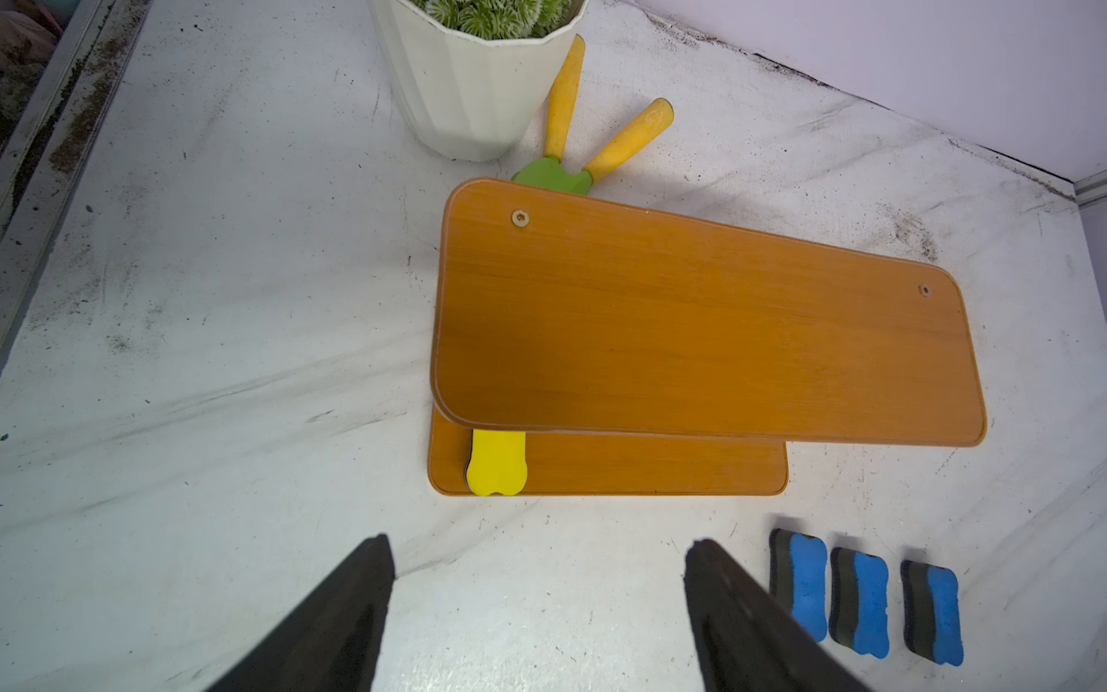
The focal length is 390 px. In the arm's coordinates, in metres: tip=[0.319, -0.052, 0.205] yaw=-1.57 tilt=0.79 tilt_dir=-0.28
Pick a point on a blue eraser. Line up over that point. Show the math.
Blue eraser: pixel (859, 572)
Where the gripper would land: (471, 496)
Error right in the picture ≈ 0.317 m
Error up in the picture ≈ -0.062 m
Picture right, in the arm's axes = (cos(yaw), sin(yaw)) = (cos(-1.57), sin(-1.57)) = (0.001, -1.000)
Picture up, in the arm's axes = (-sin(yaw), cos(yaw)) = (1.000, 0.001)
Move = error right × picture right + error up × picture up = 0.317 × (0.001, -1.000) + (-0.062) × (1.000, 0.001) = (-0.062, -0.317) m
Goal = tip + move = (0.319, -0.052) + (-0.062, -0.317) = (0.257, -0.369) m
Length of the move = √((-0.062)² + (-0.317)²) = 0.323 m
Lined up to begin with (within 0.02 m)? 0.323 ≥ 0.02, so no
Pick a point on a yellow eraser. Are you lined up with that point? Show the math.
Yellow eraser: pixel (497, 462)
Where the gripper would land: (471, 496)
Error right in the picture ≈ 0.013 m
Error up in the picture ≈ 0.021 m
Picture right, in the arm's axes = (cos(yaw), sin(yaw)) = (cos(-1.57), sin(-1.57)) = (0.001, -1.000)
Picture up, in the arm's axes = (-sin(yaw), cos(yaw)) = (1.000, 0.001)
Move = error right × picture right + error up × picture up = 0.013 × (0.001, -1.000) + 0.021 × (1.000, 0.001) = (0.021, -0.013) m
Goal = tip + move = (0.319, -0.052) + (0.021, -0.013) = (0.340, -0.065) m
Length of the move = √(0.021² + (-0.013)²) = 0.025 m
Lined up (within 0.02 m)? 0.025 ≥ 0.02, so no
